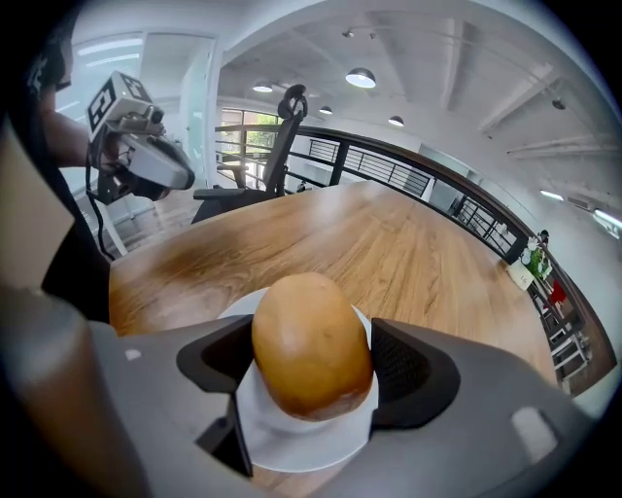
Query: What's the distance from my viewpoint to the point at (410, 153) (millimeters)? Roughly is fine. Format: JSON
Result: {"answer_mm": 644}
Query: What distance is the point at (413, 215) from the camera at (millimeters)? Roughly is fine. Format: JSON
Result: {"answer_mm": 444}
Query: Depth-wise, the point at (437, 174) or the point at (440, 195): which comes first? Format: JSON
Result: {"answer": "point at (437, 174)"}
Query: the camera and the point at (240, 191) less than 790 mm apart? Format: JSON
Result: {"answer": true}
